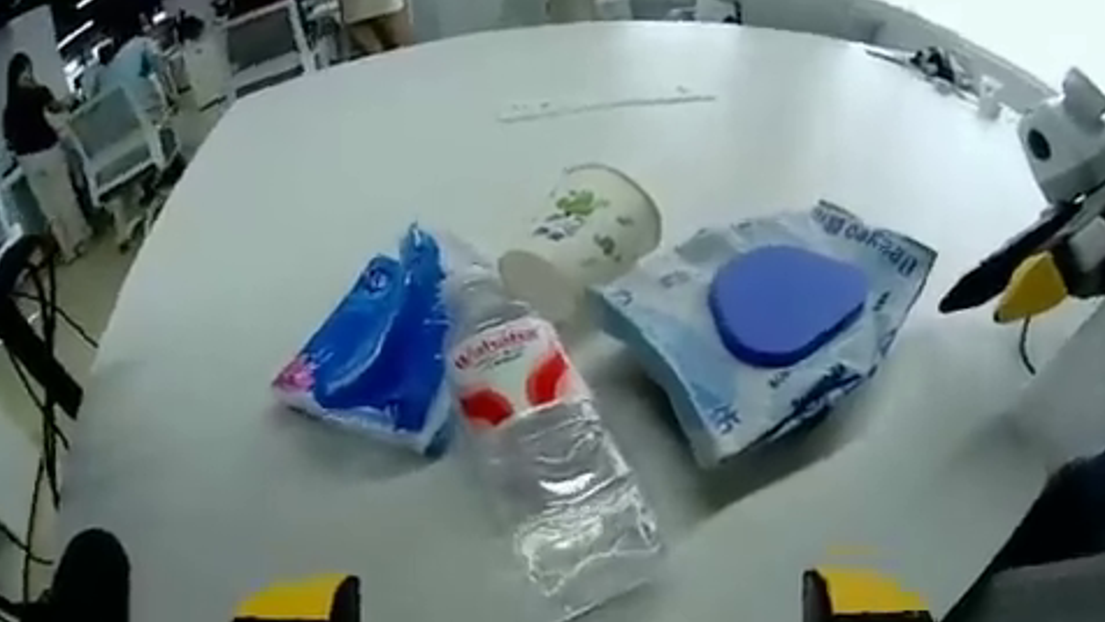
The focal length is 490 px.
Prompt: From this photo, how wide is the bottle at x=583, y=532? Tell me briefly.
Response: The bottle at x=583, y=532 is roughly 49 mm across.

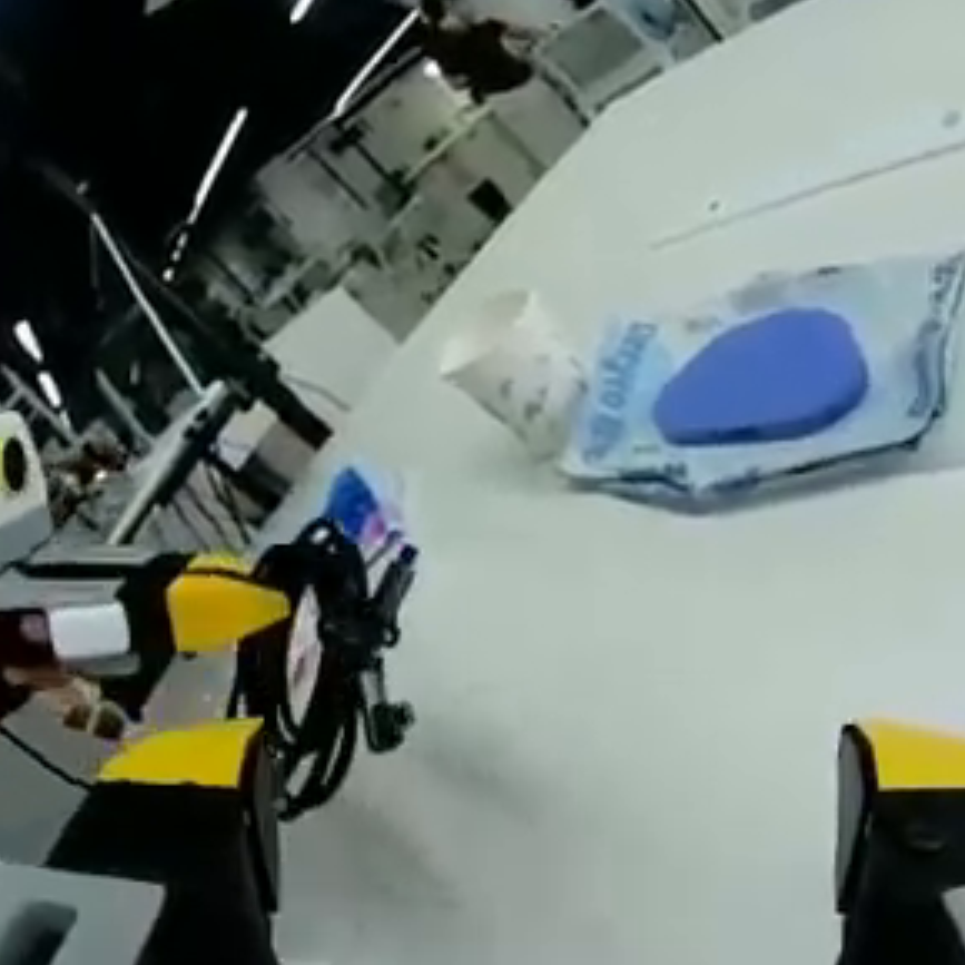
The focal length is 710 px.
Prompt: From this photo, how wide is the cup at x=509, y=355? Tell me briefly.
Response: The cup at x=509, y=355 is roughly 59 mm across.

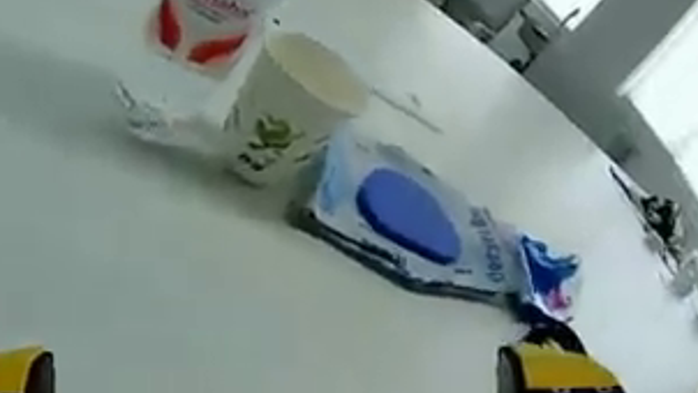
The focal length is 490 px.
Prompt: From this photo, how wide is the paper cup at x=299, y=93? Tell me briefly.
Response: The paper cup at x=299, y=93 is roughly 57 mm across.

